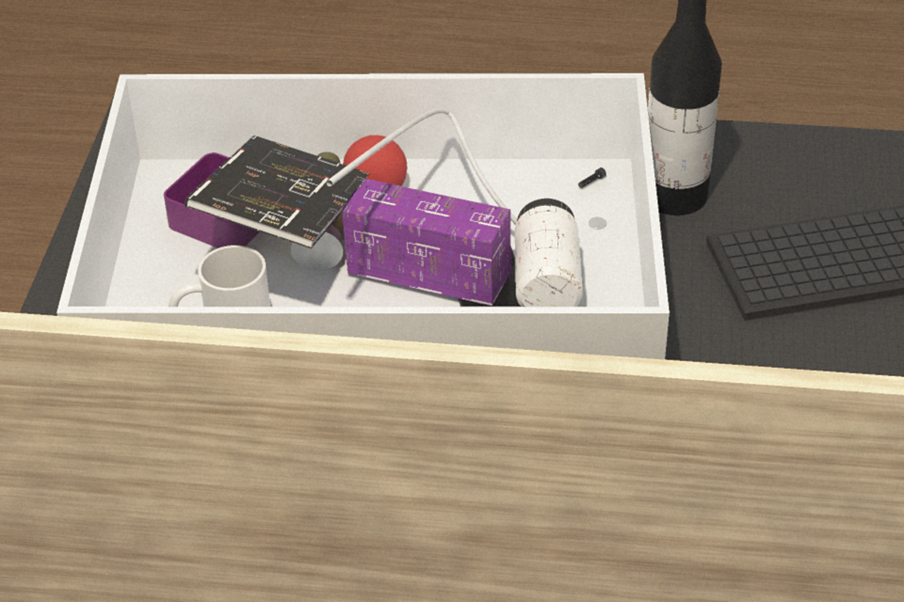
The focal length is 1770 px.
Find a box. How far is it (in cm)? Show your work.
Position in the image: (427, 241)
Opposite edges: (344, 224), (510, 259)
Apparent span = √((510 − 344)² + (259 − 224)²) = 170 px
True span ≈ 18.3 cm
Distance = focal length × true span ÷ apparent span = 1770 × 18.3 ÷ 170 = 190.5 cm
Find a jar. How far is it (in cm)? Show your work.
Position in the image: (547, 256)
Opposite edges: (515, 253), (579, 253)
Apparent span = 579 − 515 = 64 px
True span ≈ 6.7 cm
Distance = focal length × true span ÷ apparent span = 1770 × 6.7 ÷ 64 = 185.3 cm
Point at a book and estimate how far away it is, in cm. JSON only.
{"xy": [277, 191], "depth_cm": 186.5}
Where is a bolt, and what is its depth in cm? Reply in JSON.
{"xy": [593, 177], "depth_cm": 205.0}
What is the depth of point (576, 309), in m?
1.728
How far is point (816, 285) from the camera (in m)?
1.901
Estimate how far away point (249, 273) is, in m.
1.866
